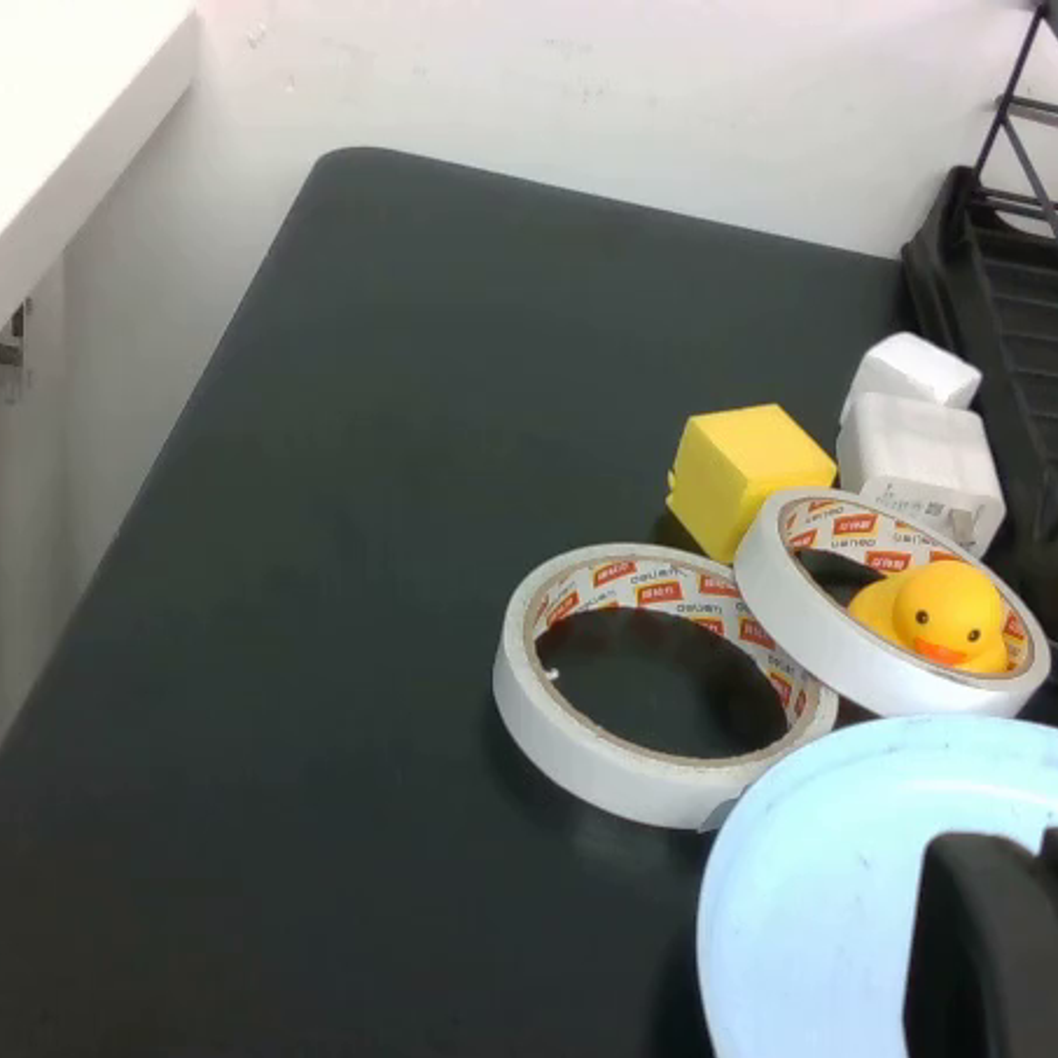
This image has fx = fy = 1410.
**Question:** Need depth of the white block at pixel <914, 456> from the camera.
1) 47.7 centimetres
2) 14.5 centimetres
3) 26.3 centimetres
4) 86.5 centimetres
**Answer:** 1) 47.7 centimetres

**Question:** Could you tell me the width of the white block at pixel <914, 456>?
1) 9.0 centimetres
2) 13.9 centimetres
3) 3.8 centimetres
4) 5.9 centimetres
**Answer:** 4) 5.9 centimetres

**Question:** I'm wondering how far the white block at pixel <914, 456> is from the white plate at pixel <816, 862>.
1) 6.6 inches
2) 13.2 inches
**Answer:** 1) 6.6 inches

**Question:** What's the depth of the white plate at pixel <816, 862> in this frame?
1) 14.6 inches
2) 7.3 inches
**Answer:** 1) 14.6 inches

